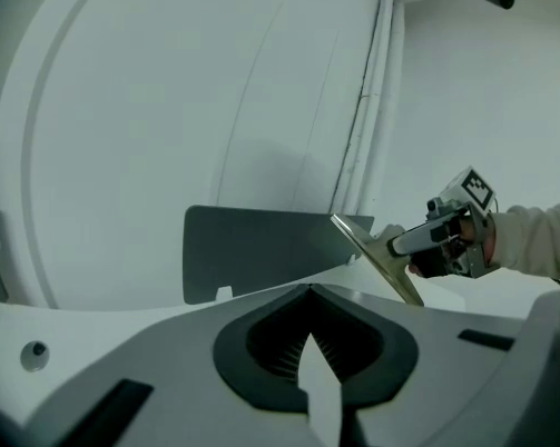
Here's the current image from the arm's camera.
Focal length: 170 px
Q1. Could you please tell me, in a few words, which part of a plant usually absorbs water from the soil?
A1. The roots

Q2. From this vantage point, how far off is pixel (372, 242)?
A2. Roughly 21 cm

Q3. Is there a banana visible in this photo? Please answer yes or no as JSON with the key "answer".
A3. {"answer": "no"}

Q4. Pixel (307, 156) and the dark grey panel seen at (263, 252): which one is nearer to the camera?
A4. The dark grey panel seen at (263, 252)

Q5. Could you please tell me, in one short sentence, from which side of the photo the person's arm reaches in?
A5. The arm reaches in from the right side.

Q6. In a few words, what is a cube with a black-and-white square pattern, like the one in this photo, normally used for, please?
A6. Visual position tracking

